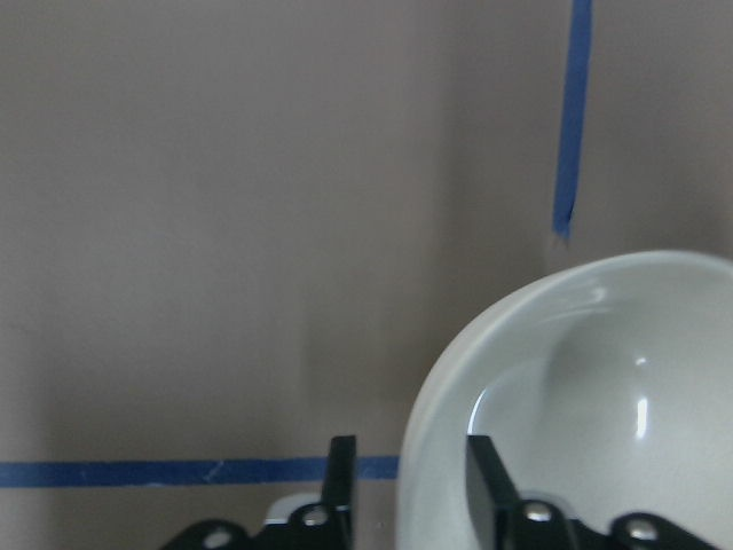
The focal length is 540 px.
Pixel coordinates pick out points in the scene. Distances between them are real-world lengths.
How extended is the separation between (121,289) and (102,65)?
8.2cm

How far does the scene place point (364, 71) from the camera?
0.21 m

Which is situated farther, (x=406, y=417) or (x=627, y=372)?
(x=406, y=417)

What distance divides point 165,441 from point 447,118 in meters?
0.17

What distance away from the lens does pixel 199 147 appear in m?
0.20

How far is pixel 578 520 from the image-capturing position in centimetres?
10.8

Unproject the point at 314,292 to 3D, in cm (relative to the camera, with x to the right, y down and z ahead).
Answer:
(-2.5, 0.8, 21.6)

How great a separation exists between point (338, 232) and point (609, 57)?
132mm

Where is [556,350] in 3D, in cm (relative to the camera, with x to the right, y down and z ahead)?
(6.9, 2.9, 20.6)

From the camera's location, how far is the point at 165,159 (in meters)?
0.20

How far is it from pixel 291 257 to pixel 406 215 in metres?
0.05

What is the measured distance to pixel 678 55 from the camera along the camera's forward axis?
0.22m

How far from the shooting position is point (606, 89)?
0.725 ft

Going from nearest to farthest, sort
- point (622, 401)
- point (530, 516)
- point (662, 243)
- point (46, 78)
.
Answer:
point (530, 516), point (46, 78), point (622, 401), point (662, 243)

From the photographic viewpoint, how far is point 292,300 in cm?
21.6

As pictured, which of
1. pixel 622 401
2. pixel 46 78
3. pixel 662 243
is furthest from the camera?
pixel 662 243

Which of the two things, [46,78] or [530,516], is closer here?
[530,516]

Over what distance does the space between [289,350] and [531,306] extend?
0.318ft

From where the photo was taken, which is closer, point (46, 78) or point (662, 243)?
point (46, 78)

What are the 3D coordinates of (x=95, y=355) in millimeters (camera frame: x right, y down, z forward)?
(-108, 32, 207)

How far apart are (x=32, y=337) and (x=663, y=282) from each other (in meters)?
0.23

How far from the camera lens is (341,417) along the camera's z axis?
0.23 metres

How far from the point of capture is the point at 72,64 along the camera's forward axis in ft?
0.63
